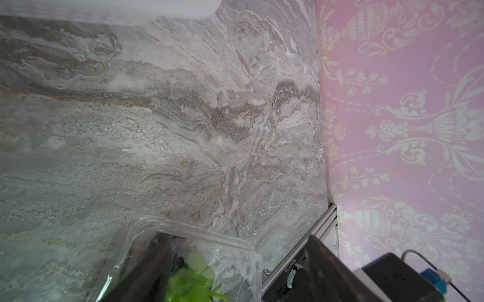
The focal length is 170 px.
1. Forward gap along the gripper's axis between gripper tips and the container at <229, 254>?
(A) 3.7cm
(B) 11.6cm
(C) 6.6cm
(B)
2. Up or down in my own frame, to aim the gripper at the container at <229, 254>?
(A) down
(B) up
(A)
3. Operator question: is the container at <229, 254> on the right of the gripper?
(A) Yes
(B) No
(B)
